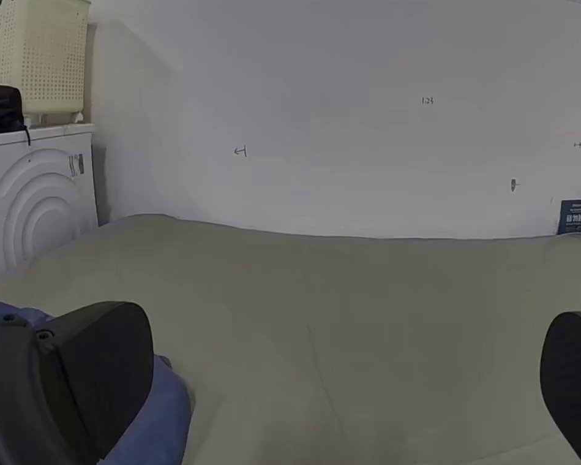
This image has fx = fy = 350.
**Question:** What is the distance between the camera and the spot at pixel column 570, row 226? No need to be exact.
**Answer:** 104 cm

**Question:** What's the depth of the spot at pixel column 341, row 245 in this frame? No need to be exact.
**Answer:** 107 cm

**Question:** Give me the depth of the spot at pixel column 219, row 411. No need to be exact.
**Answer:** 46 cm

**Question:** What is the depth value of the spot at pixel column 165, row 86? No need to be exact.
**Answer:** 118 cm

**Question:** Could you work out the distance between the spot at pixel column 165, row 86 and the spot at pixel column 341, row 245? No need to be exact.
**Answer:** 86 cm

